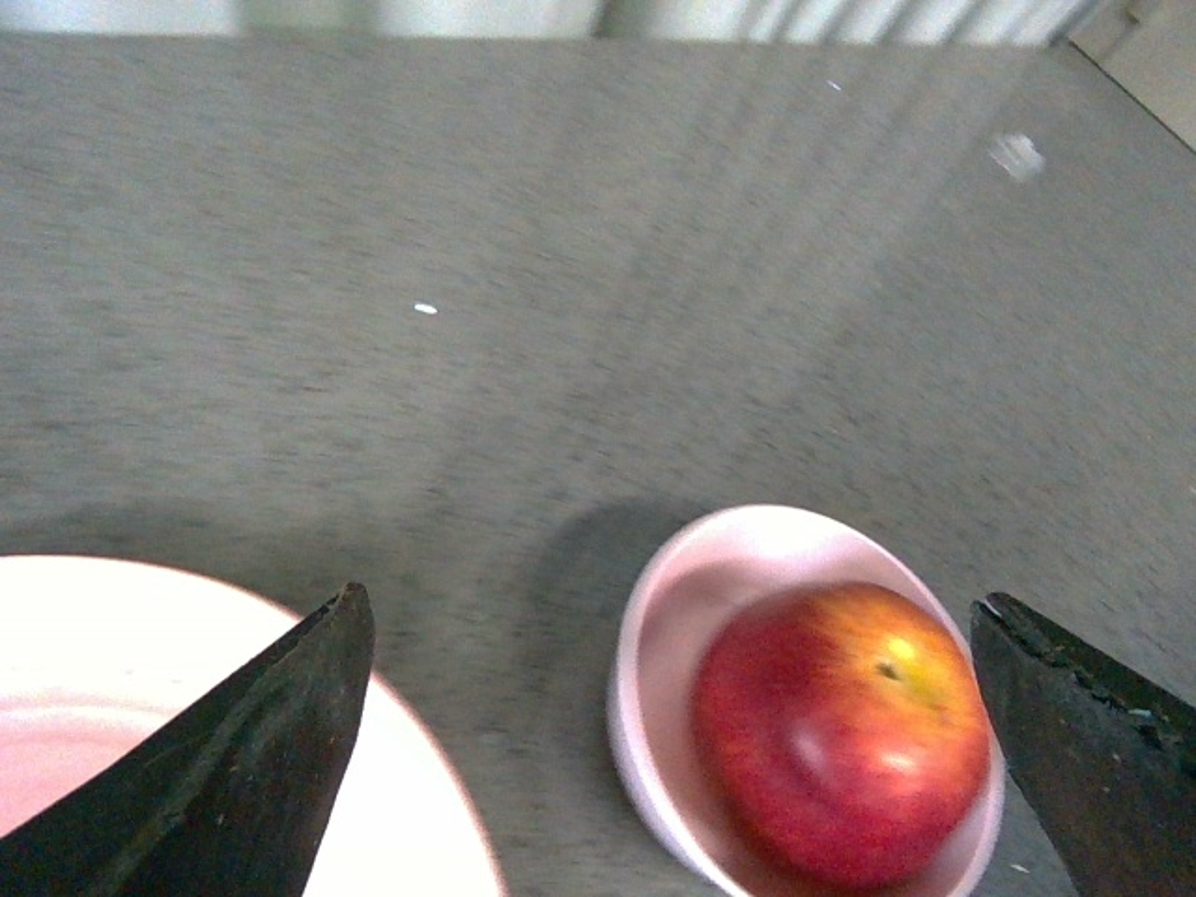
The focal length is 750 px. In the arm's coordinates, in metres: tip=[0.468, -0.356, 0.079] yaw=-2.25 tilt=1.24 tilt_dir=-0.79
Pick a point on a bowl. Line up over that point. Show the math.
Bowl: pixel (750, 552)
Spot straight below the gripper: (486, 815)
Gap right in the image ≈ 0.077 m
Gap up in the image ≈ 0.086 m
Image right, in the arm's axes = (cos(yaw), sin(yaw)) = (cos(-2.25), sin(-2.25)) = (-0.628, -0.778)
Image up, in the arm's axes = (-sin(yaw), cos(yaw)) = (0.778, -0.628)
Move = gap right × image right + gap up × image up = 0.077 × (-0.628, -0.778) + 0.086 × (0.778, -0.628) = (0.019, -0.114) m
Goal = tip + move = (0.468, -0.356) + (0.019, -0.114) = (0.487, -0.470) m
Length of the move = √(0.019² + (-0.114)²) = 0.116 m
Lined up to begin with (within 0.02 m)? 0.116 ≥ 0.02, so no
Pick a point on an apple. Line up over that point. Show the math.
Apple: pixel (836, 709)
Spot straight below the gripper: (486, 815)
Gap right in the image ≈ 0.082 m
Gap up in the image ≈ 0.026 m
Image right, in the arm's axes = (cos(yaw), sin(yaw)) = (cos(-2.25), sin(-2.25)) = (-0.628, -0.778)
Image up, in the arm's axes = (-sin(yaw), cos(yaw)) = (0.778, -0.628)
Move = gap right × image right + gap up × image up = 0.082 × (-0.628, -0.778) + 0.026 × (0.778, -0.628) = (-0.031, -0.080) m
Goal = tip + move = (0.468, -0.356) + (-0.031, -0.080) = (0.437, -0.436) m
Length of the move = √((-0.031)² + (-0.080)²) = 0.086 m
Lined up to begin with (within 0.02 m)? 0.086 ≥ 0.02, so no
